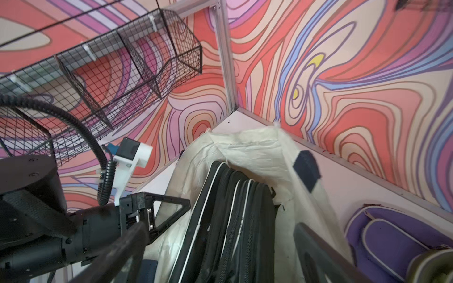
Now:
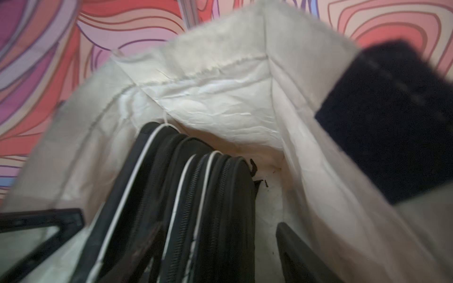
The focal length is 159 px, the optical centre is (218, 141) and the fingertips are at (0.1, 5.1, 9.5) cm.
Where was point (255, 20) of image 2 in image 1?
[273, 130]
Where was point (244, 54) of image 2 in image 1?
[269, 138]
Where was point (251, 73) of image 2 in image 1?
[272, 144]
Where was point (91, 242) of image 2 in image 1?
[194, 215]
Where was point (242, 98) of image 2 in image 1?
[267, 152]
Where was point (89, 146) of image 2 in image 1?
[189, 171]
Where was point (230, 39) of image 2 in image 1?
[264, 133]
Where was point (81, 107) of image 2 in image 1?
[189, 153]
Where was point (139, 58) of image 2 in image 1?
[221, 134]
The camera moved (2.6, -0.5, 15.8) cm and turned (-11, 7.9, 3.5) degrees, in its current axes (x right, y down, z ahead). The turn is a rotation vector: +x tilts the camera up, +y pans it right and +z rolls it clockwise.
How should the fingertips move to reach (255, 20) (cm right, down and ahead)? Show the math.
In image 1: (273, 130)
Lens distortion: small
Without the rotation = (273, 130) rotated by (11, -7.9, -3.5) degrees = (249, 97)
Disparity in y = 97 - 20 = 77 px
Pixels from centre = 97 - 141 = -44 px
Depth = (focal length · move down - pixels from centre · move ahead) / disparity = (159 · (-0.5) - (-44) · 15.8) / 77 = (-79.5 - (-695.2)) / 77 = 615.7 / 77 = 8.0 cm
Right of the camera ≈ 1.8 cm
Down from the camera ≈ -5.7 cm
From the fingertips = (right, down, depth) - fingertips = (1.8, -5.7, 8.0) - (0.1, 5.1, 9.5) = (1.7, -10.8, -1.5) cm
Between the fingers? no
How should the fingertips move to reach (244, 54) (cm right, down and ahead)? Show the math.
In image 1: (269, 138)
Lens distortion: small, but non-square pixels can throw off triangulation
Depth ≈ 10.6 cm
Right of the camera ≈ 1.7 cm
Down from the camera ≈ -5.4 cm
From the fingertips = (right, down, depth) - fingertips = (1.7, -5.4, 10.6) - (0.1, 5.1, 9.5) = (1.6, -10.5, 1.1) cm
Between the fingers? no
